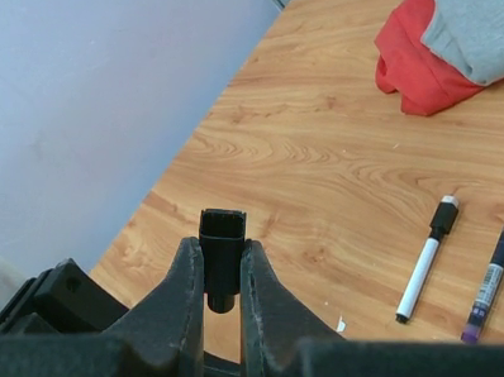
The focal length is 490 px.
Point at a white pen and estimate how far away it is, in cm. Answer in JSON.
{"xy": [445, 214], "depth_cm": 39.0}
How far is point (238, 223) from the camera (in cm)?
13.9
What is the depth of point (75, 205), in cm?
81.5
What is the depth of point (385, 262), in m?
0.417
